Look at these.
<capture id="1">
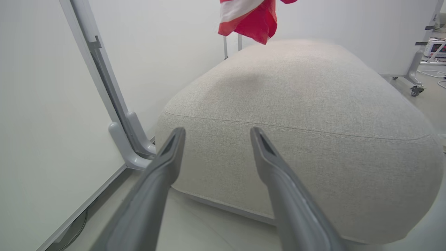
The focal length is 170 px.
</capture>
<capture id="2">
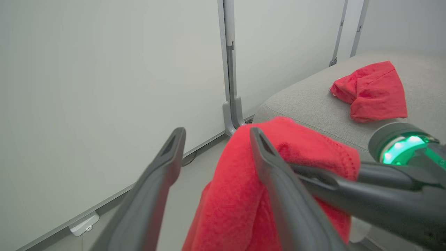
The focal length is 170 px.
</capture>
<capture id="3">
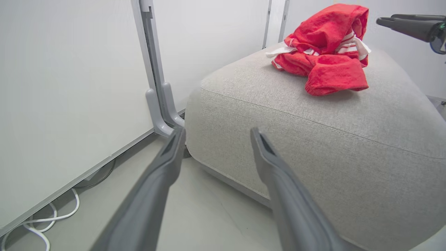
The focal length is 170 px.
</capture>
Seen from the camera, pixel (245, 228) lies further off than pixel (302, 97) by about 134 millimetres.
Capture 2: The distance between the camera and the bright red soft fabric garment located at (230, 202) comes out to 82 millimetres.
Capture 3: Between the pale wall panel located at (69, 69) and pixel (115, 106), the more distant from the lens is pixel (115, 106).
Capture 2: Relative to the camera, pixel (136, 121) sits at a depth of 600 millimetres.
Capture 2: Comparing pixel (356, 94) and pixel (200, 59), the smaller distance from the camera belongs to pixel (356, 94).
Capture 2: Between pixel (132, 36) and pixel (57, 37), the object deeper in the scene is pixel (132, 36).
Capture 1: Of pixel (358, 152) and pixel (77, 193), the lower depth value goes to pixel (358, 152).
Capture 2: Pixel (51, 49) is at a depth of 397 millimetres.
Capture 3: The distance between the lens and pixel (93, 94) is 471 millimetres.
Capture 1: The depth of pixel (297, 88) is 353 millimetres.
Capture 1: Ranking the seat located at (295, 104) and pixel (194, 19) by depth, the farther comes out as pixel (194, 19).
